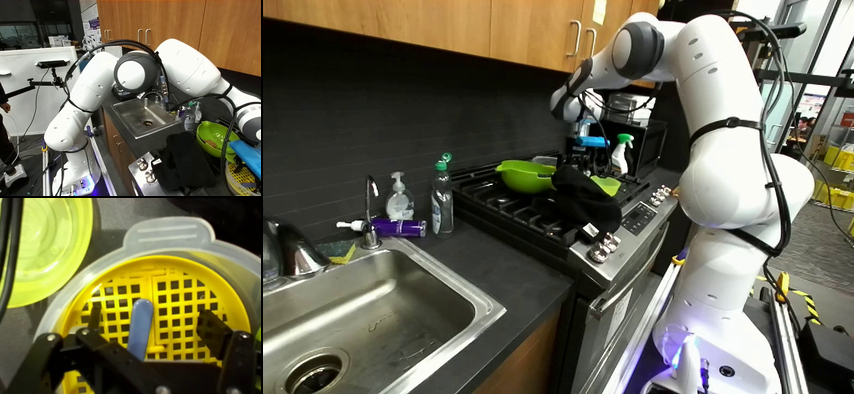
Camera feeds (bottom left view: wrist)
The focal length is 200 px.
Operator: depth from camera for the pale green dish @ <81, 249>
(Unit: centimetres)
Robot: 13.4 centimetres.
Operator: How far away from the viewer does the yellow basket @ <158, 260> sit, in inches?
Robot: 6.1 inches.
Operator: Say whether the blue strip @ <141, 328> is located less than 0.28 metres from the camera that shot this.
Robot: Yes.
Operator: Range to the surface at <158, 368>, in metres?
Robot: 0.091 metres.
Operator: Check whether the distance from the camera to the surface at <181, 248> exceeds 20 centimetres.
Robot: No.
